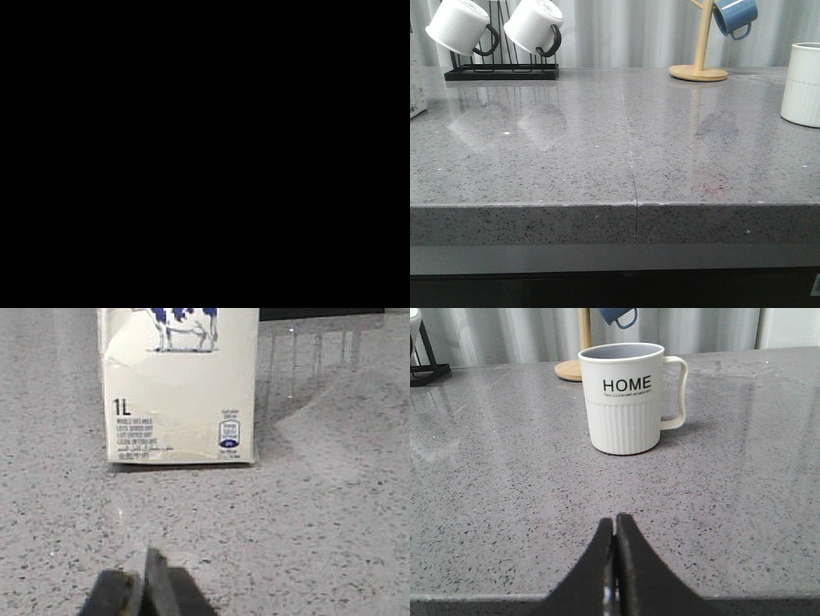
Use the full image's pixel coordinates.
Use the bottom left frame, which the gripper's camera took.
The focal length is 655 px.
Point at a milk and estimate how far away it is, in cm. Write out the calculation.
Pixel: (178, 356)
Opposite edges: (98, 317), (259, 317)
Apparent span = 259 - 98 = 161 px
True span ≈ 7.3 cm
Depth = focal length · true span / apparent span = 655 · 7.3 / 161 = 29.7 cm
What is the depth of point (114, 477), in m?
0.329
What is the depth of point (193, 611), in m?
0.100
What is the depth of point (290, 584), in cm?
24.4
